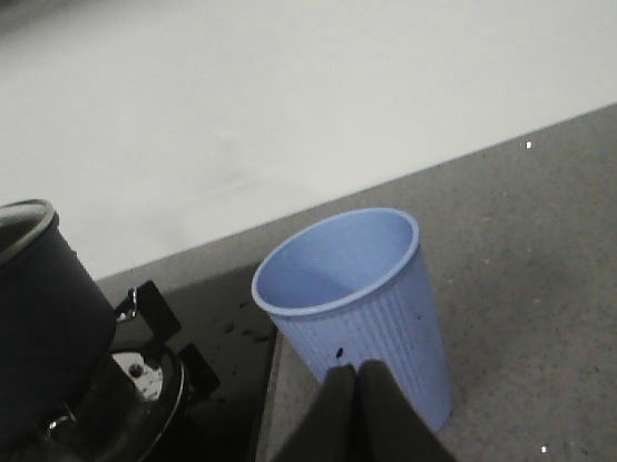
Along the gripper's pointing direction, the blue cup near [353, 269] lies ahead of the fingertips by 17.6 centimeters.
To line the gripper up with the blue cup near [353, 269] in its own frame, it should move 0.1 centimeters to the left and 4.0 centimeters down.
